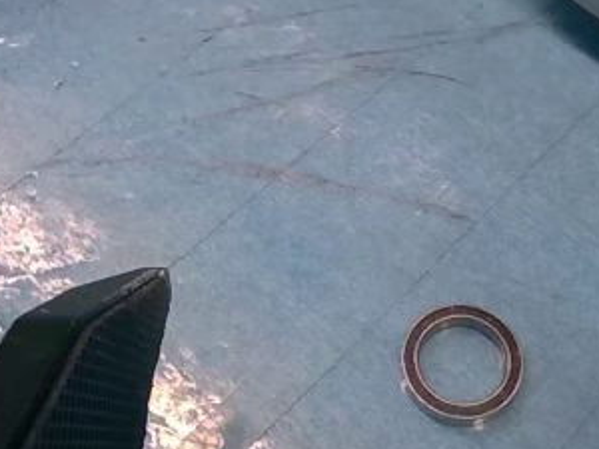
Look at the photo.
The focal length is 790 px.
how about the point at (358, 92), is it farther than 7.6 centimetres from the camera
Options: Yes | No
Yes
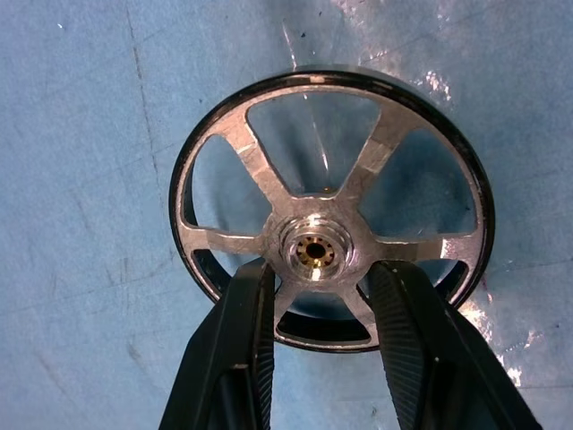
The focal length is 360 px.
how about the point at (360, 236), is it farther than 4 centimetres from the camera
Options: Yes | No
Yes
